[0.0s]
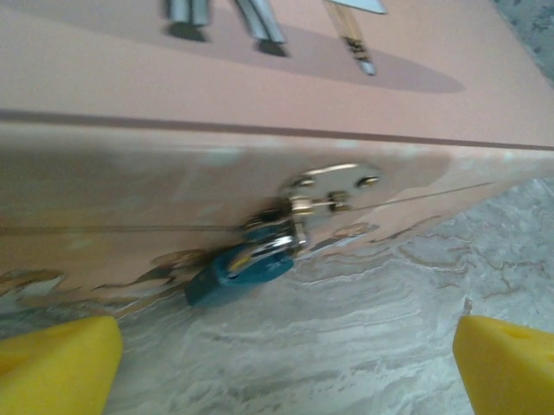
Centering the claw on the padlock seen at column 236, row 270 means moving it 12 millimetres left and 22 millimetres up.
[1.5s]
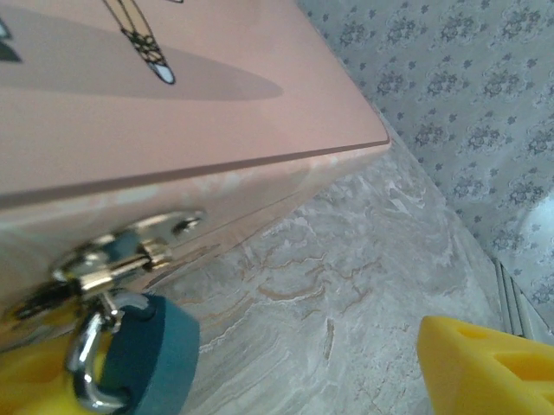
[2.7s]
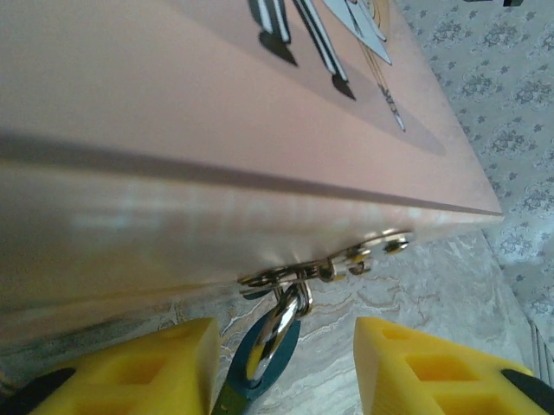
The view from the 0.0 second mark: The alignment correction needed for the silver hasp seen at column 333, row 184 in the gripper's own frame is 9 millimetres right and 46 millimetres up.
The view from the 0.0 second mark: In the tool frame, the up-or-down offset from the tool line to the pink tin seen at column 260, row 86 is 66 millimetres up.
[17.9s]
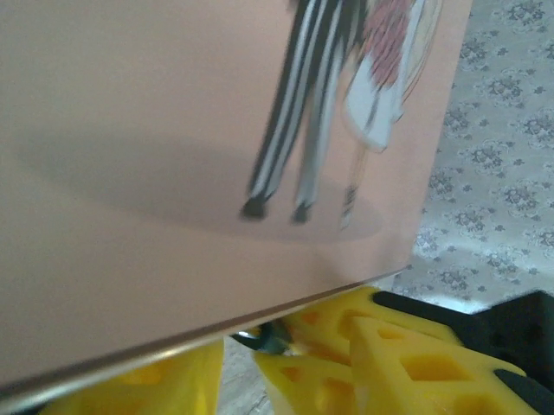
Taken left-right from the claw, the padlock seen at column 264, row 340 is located 7 millimetres left.
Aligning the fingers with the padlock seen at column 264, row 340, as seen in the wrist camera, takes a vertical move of 12 millimetres down.
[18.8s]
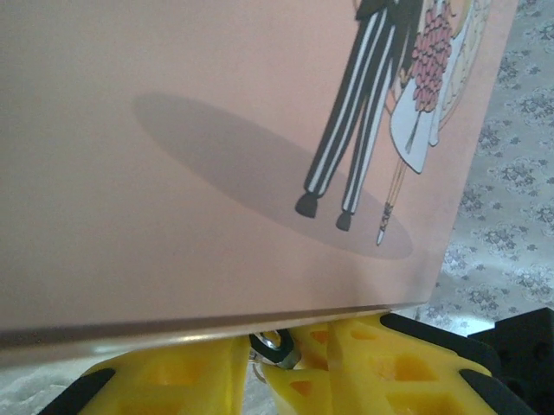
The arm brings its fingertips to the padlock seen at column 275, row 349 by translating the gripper 3 millimetres left, 11 millimetres down and 5 millimetres forward.
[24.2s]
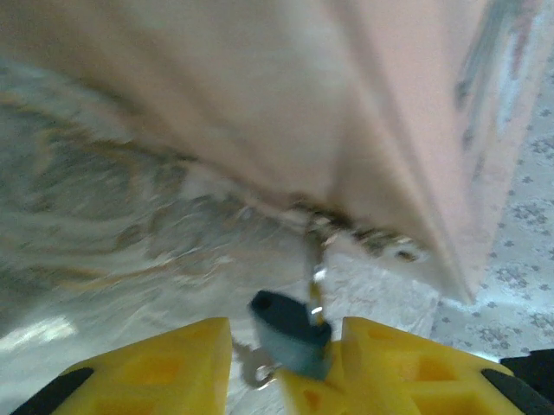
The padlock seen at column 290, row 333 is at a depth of 91 millimetres.
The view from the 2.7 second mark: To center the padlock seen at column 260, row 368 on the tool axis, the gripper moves 7 millimetres left and 5 millimetres down.
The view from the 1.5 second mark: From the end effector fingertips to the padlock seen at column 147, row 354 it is 38 millimetres.
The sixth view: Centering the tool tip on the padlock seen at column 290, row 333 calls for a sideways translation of 1 millimetre right.
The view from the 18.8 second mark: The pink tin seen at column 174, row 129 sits 68 millimetres from the gripper's fingertips.
